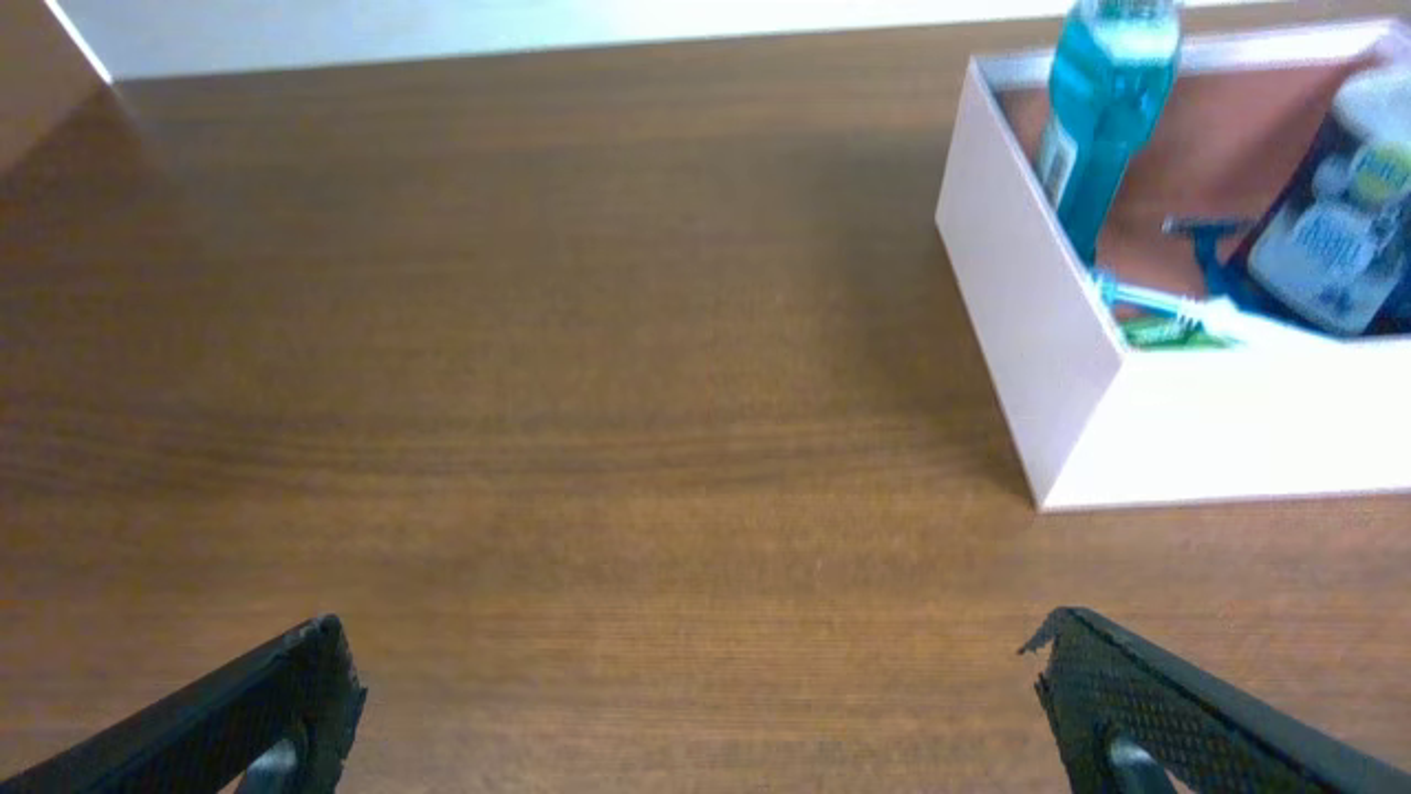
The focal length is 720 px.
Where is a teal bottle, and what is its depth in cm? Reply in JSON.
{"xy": [1118, 45], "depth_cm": 25.2}
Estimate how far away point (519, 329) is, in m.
0.377
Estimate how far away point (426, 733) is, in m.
0.252
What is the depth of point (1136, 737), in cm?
7.7
